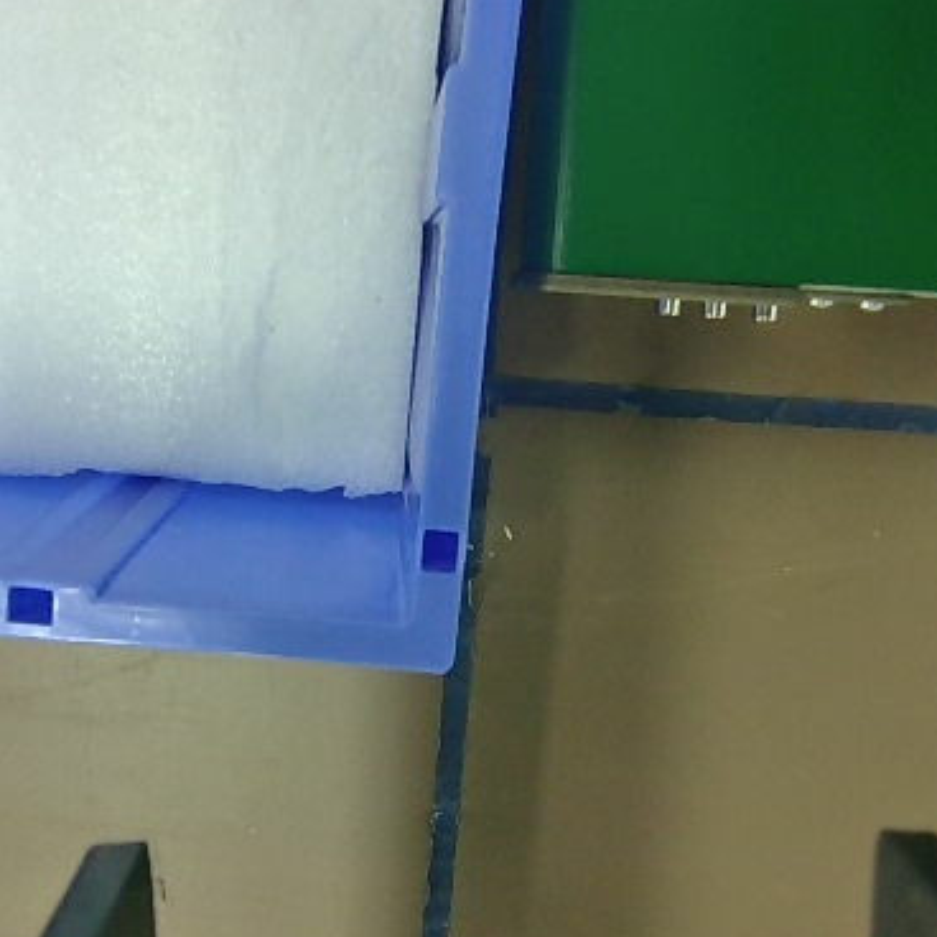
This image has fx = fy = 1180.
In the gripper's frame, the foam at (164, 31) sits relative to its pointing line, up or down, at 15.9 centimeters up.
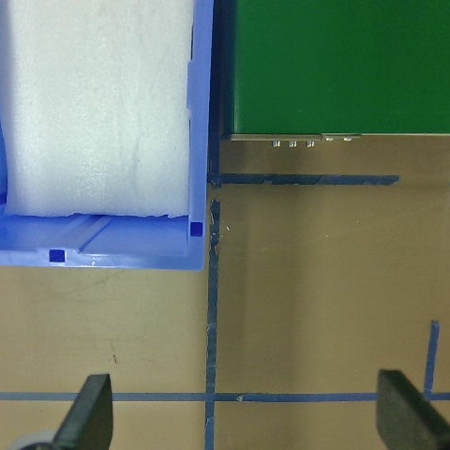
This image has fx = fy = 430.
In the gripper's frame, the foam sits relative to its pointing line, up or down, at 16.7 centimeters up.
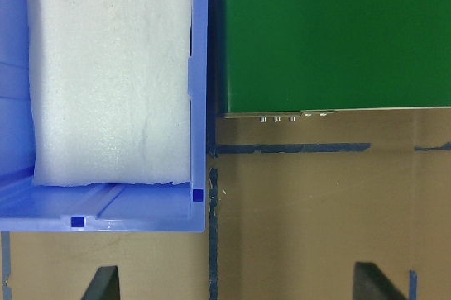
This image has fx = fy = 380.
In the gripper's frame, the foam sits relative to its pointing line, up or down, at 17.1 centimeters up.
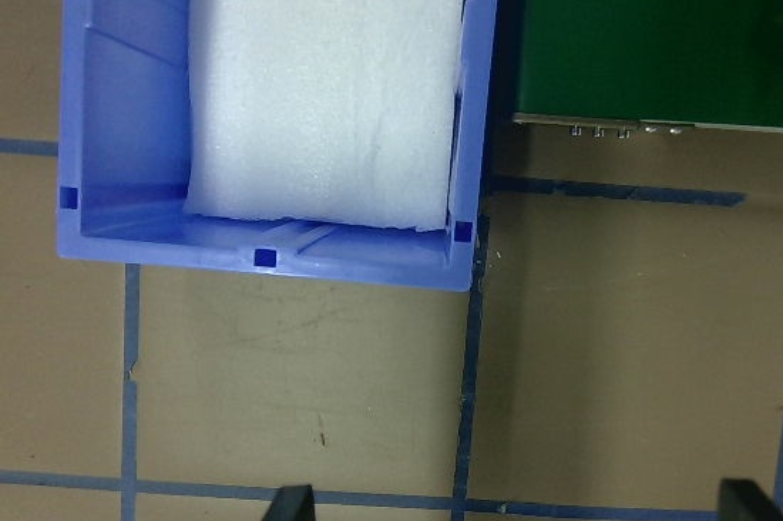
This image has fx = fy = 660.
In the gripper's frame, the foam sits relative to its pointing line, up or down, at 18.0 centimeters up.
